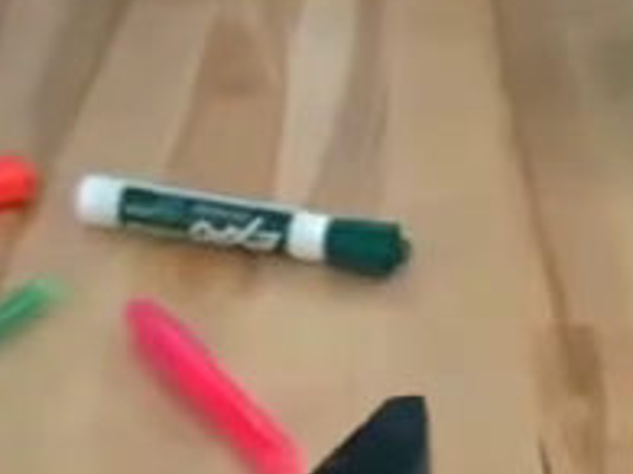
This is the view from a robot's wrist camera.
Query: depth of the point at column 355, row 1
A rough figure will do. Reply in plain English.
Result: 549 mm or so.
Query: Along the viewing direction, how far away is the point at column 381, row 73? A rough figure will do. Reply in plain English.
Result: 485 mm, roughly.
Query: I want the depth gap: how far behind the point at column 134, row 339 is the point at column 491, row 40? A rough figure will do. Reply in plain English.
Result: About 163 mm.
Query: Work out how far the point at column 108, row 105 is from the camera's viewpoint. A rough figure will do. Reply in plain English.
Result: The depth is 471 mm.
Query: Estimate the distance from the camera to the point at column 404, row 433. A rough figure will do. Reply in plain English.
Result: 94 mm.
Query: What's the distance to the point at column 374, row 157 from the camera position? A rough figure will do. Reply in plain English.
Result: It's 428 mm away.
